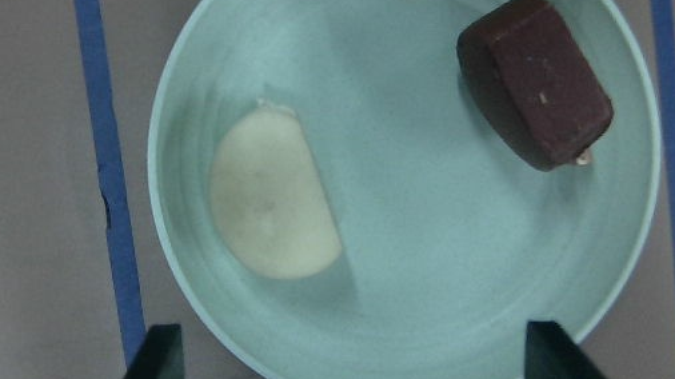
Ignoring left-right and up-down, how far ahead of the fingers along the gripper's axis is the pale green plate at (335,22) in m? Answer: 0.101 m
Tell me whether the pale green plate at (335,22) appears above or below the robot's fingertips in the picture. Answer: above
